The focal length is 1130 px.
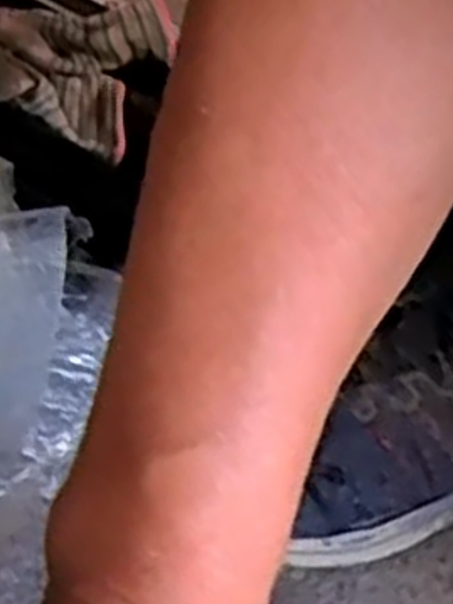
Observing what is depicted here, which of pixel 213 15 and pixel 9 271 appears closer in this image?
pixel 213 15

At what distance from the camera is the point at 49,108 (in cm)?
69.5

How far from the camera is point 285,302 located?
0.29 metres

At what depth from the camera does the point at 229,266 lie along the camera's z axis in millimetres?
294

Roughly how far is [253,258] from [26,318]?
0.24 meters

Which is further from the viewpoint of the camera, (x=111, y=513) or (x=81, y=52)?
(x=81, y=52)

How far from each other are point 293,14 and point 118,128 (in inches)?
17.58

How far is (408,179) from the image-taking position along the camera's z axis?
302 mm

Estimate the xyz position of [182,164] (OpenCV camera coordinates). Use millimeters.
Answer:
(-12, -37, 302)

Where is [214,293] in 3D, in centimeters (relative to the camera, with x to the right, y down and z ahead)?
(-0.3, -0.2, 29.5)

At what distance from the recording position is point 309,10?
0.942 ft

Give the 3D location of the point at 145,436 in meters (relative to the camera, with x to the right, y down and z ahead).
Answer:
(-0.021, 0.034, 0.297)

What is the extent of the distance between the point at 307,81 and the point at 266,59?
0.01 meters

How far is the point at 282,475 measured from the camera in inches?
11.77

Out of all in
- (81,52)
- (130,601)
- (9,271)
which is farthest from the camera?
(81,52)

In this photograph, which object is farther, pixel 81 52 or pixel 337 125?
pixel 81 52

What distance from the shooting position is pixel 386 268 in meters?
0.31

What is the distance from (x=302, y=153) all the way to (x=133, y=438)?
8.6 centimetres

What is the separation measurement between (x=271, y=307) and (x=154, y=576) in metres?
0.07

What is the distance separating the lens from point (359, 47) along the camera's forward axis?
0.953ft

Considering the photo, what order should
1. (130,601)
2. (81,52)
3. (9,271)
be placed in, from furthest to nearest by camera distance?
(81,52) → (9,271) → (130,601)

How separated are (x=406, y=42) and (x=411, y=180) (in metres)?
0.04

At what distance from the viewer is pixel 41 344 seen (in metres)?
0.51
